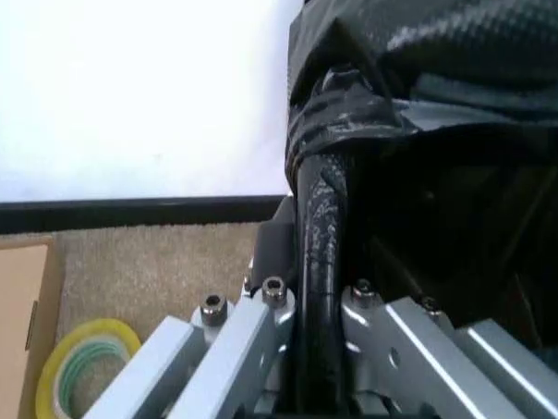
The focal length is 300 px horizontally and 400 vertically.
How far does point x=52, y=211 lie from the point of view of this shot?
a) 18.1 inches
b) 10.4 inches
a) 18.1 inches
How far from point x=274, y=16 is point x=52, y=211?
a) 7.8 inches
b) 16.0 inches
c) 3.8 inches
b) 16.0 inches
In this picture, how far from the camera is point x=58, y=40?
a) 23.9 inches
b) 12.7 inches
b) 12.7 inches
